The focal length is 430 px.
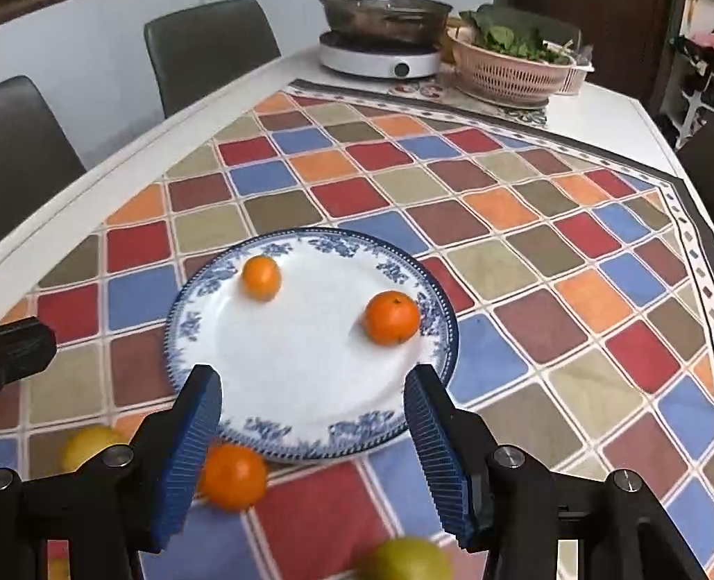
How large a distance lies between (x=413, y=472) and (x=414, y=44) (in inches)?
28.57

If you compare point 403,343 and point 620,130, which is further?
point 620,130

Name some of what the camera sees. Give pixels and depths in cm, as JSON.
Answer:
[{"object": "blue-rimmed white plate", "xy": [180, 337], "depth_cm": 29.7}]

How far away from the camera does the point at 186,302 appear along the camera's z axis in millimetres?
320

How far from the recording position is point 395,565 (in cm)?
17.3

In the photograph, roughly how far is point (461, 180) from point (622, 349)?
27.5 cm

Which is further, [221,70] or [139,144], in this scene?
[221,70]

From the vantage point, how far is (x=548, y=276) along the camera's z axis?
0.383 m

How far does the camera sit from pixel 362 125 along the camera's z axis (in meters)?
0.590

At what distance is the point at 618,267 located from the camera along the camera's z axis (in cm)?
39.9

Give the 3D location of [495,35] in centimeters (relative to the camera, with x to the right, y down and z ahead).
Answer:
(28.7, -49.3, 70.7)

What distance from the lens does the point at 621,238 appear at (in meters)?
0.437

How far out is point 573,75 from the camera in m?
0.761

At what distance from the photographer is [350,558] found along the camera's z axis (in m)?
0.211

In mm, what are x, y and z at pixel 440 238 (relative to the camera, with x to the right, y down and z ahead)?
(83, -50, 414)

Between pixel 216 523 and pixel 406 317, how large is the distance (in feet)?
0.611

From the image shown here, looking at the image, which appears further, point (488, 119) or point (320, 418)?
point (488, 119)

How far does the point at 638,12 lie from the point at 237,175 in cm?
231.3
